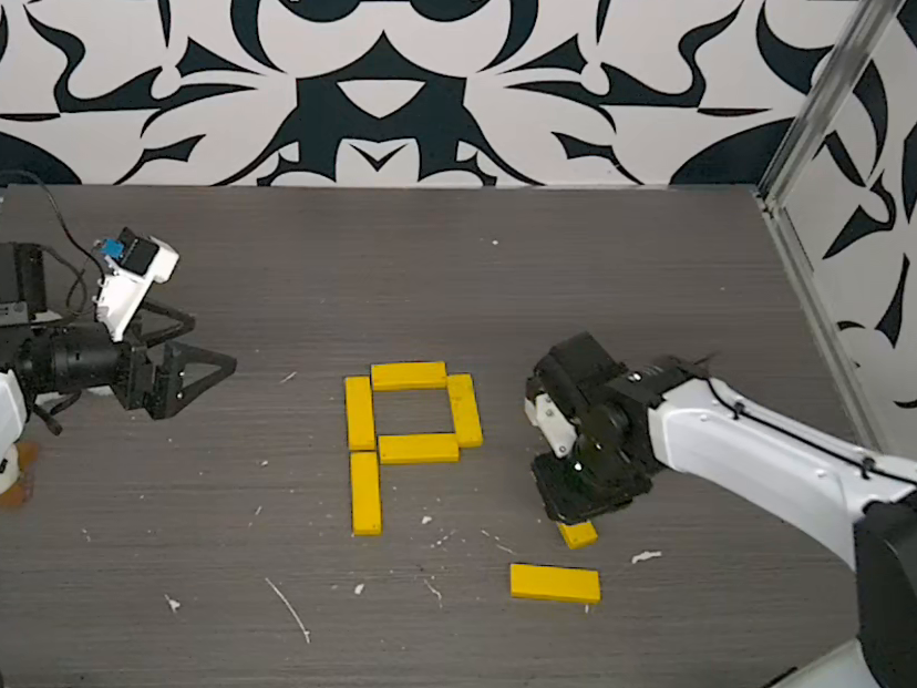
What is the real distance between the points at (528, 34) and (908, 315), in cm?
56.9
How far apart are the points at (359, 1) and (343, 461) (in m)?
0.558
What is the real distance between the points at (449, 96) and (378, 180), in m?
0.171
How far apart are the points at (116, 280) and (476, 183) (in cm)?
69.4
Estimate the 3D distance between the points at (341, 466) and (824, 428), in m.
0.526
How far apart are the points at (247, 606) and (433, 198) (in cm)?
64.1
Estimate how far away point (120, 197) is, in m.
1.256
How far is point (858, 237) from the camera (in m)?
1.083
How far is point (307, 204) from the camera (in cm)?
123.6
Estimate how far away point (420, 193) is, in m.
1.265
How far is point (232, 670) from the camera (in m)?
0.825
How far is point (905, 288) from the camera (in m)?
1.000
